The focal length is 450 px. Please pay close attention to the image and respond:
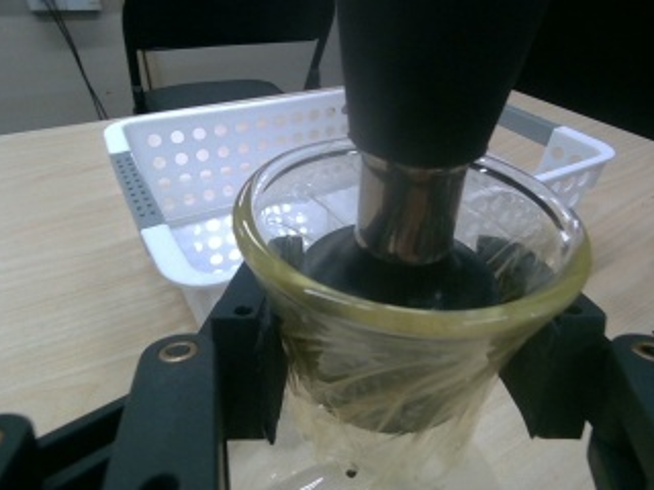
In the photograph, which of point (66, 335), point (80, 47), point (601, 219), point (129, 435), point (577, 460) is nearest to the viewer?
point (129, 435)

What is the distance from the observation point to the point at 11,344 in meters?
0.229

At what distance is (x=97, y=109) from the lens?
4.560 feet

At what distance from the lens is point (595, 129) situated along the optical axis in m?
0.495

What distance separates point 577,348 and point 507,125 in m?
0.282

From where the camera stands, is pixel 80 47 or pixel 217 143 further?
pixel 80 47

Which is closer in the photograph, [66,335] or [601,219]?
[66,335]

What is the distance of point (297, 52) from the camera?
1.646 meters

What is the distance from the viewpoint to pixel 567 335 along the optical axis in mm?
69

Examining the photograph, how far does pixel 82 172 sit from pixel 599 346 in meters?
0.403

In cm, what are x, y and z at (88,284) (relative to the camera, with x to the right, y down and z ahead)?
(-14.0, 2.3, 26.6)

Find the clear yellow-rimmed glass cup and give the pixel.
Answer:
(411, 337)

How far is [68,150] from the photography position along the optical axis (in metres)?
0.410

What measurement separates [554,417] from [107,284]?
0.839 ft

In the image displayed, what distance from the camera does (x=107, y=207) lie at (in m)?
0.334

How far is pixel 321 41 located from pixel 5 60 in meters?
0.883

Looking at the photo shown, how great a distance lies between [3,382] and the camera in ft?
0.693

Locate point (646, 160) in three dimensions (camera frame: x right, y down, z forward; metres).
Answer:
(0.321, -0.085, 0.430)
